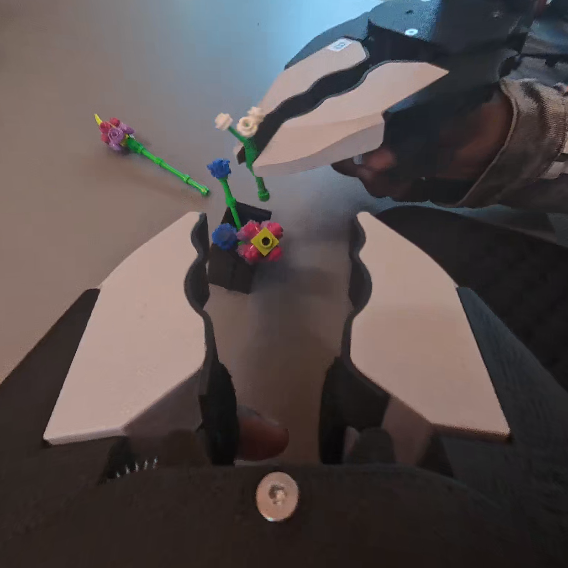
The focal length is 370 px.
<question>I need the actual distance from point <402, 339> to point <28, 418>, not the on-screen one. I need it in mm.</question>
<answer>71</answer>
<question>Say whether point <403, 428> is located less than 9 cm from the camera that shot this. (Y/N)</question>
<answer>Y.</answer>
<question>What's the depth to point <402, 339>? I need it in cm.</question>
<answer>8</answer>
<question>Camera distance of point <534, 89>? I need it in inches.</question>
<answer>8</answer>
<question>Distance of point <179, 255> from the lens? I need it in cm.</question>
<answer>10</answer>
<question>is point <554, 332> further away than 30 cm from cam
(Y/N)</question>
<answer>N.</answer>
